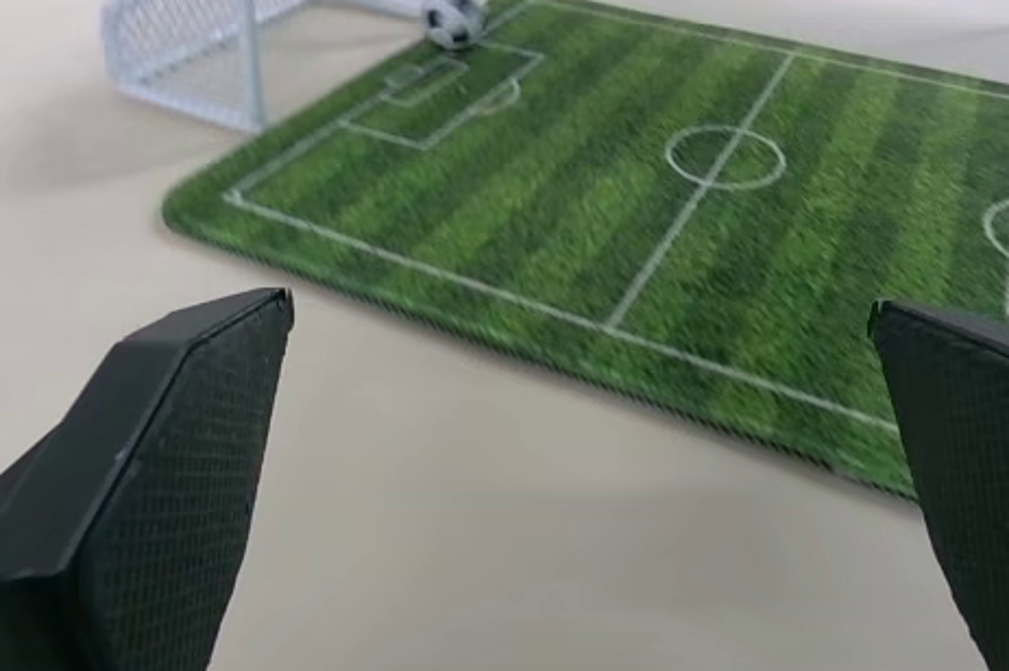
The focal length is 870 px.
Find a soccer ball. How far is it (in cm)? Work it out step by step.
Position in the image: (452, 7)
Edge pixels: (421, 17), (484, 17)
Span in pixels = 484 - 421 = 63 px
Real span ≈ 2.3 cm
Depth = focal length · real span / span in pixels = 870 · 2.3 / 63 = 31.8 cm
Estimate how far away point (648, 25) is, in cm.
33.3
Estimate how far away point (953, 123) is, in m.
0.266
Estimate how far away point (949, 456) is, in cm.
8.7
